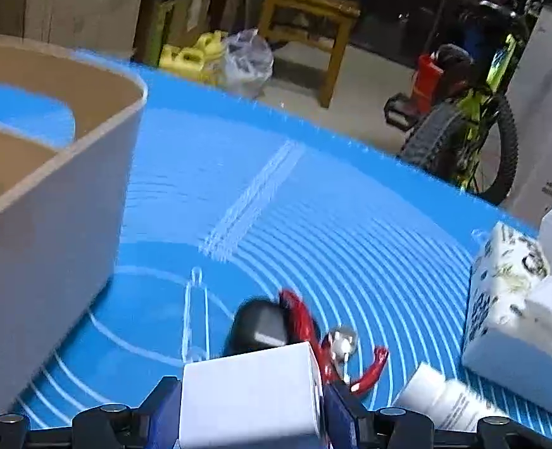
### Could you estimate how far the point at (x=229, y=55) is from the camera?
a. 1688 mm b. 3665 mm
a. 1688 mm

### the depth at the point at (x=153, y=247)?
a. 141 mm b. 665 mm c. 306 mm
c. 306 mm

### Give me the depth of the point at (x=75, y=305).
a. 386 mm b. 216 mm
b. 216 mm

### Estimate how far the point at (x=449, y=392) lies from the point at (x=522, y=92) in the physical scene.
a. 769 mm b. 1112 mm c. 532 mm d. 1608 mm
d. 1608 mm

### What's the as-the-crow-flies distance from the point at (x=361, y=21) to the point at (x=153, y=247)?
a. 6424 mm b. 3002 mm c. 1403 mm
b. 3002 mm

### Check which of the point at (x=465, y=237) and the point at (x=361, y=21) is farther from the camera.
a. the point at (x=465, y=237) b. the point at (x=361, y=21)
b. the point at (x=361, y=21)

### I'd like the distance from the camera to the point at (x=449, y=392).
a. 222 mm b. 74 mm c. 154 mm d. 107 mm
a. 222 mm

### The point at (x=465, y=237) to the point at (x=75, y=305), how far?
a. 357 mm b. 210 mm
a. 357 mm

